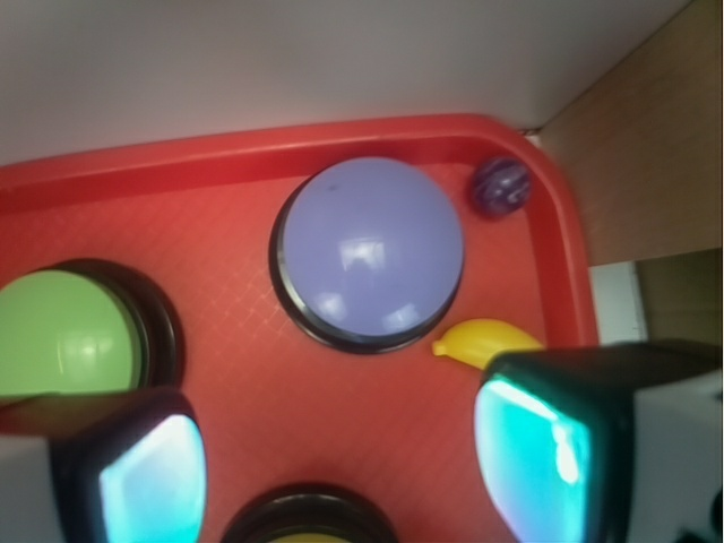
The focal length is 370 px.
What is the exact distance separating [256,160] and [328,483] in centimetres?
14.9

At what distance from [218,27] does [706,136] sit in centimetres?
16.0

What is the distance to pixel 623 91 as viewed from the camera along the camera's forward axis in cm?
13.8

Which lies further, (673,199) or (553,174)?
(553,174)

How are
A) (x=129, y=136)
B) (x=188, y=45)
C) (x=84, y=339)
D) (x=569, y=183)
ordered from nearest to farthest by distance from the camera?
1. (x=188, y=45)
2. (x=84, y=339)
3. (x=129, y=136)
4. (x=569, y=183)

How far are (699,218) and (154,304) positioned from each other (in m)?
0.207

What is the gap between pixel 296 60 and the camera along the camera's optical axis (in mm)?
127

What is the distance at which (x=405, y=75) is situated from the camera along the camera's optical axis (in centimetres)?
14.2

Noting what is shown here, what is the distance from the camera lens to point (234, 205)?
175 mm

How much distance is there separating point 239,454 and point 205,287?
76mm

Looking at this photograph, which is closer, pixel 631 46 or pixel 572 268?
pixel 631 46

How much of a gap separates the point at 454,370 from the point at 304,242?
0.094 meters

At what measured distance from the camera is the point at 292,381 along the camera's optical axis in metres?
0.168

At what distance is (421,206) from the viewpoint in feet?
0.458

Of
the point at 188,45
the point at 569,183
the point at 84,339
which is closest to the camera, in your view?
the point at 188,45

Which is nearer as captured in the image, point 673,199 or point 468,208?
point 673,199

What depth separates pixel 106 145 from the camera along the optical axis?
15.9 cm

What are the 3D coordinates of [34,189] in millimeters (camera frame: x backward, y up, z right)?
(-159, 40, -141)

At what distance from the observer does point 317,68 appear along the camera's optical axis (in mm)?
132

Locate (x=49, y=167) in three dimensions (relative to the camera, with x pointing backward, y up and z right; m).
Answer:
(-0.158, 0.049, -0.133)

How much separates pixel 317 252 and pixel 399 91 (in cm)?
7.7

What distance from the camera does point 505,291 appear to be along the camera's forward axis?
0.180m

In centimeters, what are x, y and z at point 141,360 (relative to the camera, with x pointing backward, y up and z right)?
(-14.2, -3.2, -7.9)
